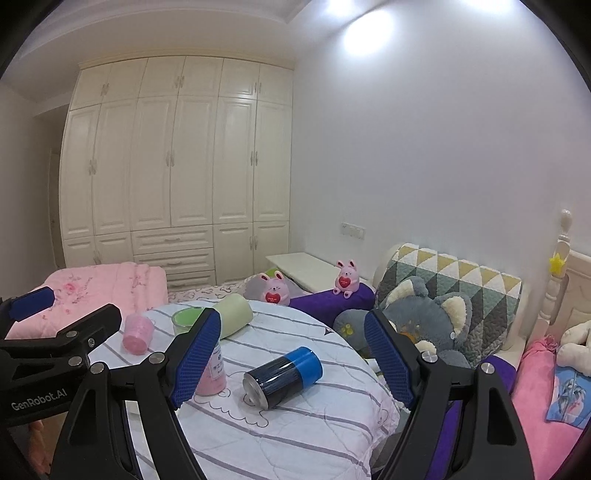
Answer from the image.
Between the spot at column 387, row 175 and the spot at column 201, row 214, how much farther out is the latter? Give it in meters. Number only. 0.73
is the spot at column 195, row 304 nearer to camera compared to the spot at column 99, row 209 yes
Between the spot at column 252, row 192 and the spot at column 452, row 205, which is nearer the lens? spot at column 452, row 205
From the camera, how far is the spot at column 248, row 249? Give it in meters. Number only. 2.22
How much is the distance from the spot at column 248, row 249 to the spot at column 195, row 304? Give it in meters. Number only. 1.66
